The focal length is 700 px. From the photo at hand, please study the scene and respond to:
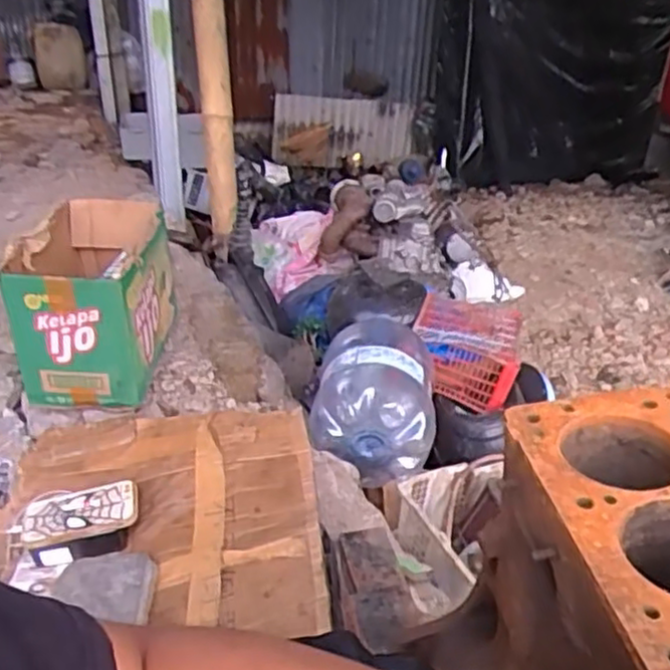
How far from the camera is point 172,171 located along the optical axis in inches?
75.06

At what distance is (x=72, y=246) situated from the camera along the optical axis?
4.433 feet

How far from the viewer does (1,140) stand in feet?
7.72

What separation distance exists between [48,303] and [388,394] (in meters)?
0.64

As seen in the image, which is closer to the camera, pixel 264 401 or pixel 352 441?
pixel 352 441

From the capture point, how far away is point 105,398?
1174 millimetres

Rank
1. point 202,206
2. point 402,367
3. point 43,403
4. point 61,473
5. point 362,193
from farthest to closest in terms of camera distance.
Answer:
point 202,206 > point 362,193 > point 402,367 > point 43,403 > point 61,473

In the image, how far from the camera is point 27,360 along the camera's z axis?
1125 millimetres

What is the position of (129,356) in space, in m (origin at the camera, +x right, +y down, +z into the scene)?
(-0.332, 0.034, 1.131)

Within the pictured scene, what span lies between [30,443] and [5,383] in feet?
0.59

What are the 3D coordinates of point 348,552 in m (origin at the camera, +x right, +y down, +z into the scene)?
(0.019, 0.310, 1.001)

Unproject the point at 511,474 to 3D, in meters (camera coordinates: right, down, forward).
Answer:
(0.122, 0.096, 0.488)

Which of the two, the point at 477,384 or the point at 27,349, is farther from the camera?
the point at 477,384

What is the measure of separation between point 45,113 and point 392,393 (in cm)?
193.8

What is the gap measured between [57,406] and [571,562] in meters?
0.98

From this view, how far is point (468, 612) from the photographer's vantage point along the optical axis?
64.9 centimetres

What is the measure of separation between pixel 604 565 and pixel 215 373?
3.500 ft

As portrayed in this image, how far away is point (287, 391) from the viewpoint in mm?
1452

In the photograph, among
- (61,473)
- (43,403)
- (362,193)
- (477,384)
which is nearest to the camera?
(61,473)

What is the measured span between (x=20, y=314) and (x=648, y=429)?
935 millimetres

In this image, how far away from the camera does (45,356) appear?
1.12 meters

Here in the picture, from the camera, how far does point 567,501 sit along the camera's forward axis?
0.43 metres

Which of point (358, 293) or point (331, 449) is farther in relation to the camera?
point (358, 293)
